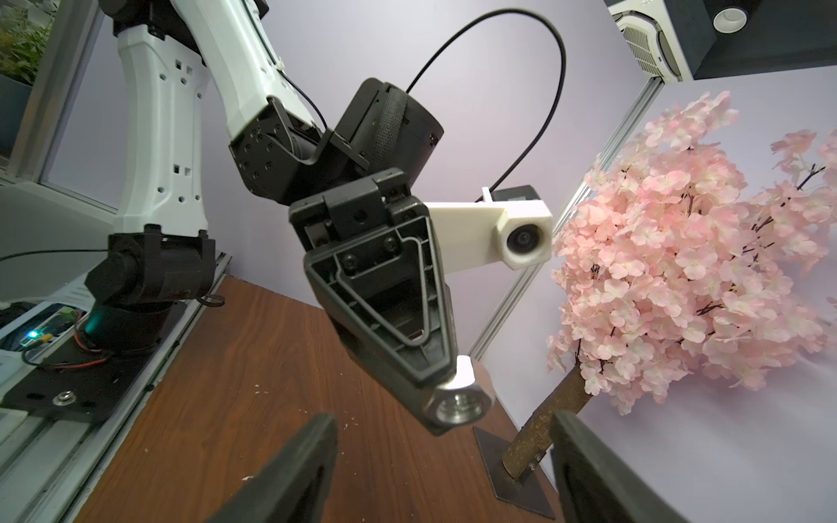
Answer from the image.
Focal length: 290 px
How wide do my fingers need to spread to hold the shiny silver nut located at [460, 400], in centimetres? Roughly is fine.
3 centimetres

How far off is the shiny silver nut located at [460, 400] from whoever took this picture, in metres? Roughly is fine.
0.12 metres

